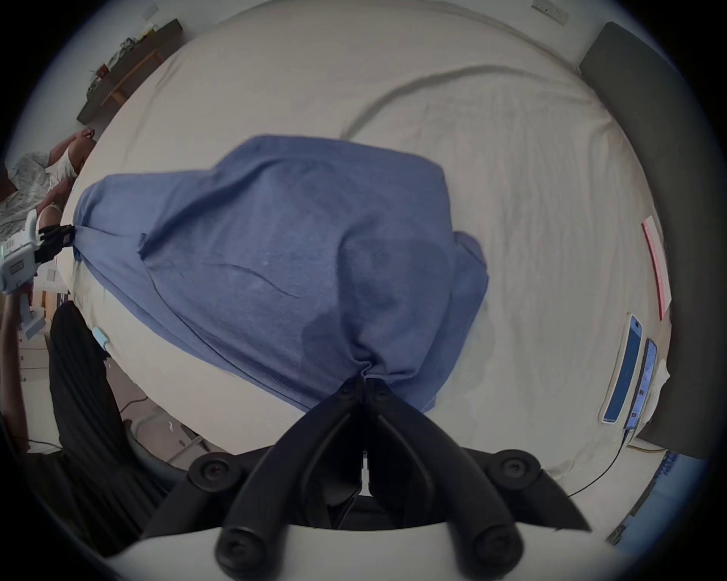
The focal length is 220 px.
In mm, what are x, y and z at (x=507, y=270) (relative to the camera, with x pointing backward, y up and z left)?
(-158, 18, -123)

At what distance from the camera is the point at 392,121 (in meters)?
0.160

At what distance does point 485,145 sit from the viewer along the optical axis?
15.7 centimetres

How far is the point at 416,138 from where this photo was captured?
15.8 cm

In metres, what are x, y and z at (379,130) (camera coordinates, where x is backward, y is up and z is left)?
(-0.160, 0.146, -0.015)

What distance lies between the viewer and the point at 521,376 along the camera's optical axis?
156 mm

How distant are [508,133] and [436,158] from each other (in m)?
0.113

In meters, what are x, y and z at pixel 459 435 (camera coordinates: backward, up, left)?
(-0.156, -0.132, -0.088)

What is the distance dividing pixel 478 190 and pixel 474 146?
0.167ft

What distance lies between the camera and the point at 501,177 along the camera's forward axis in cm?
15.4

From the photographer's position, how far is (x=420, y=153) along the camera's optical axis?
0.159 metres

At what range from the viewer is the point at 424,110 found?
0.162 metres

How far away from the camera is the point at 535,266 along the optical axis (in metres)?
0.150

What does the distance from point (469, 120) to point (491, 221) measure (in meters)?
0.119

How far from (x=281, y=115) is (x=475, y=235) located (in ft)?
0.739

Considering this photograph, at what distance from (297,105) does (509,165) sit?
22.4 centimetres

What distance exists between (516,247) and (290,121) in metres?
0.245

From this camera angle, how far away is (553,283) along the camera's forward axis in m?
0.148
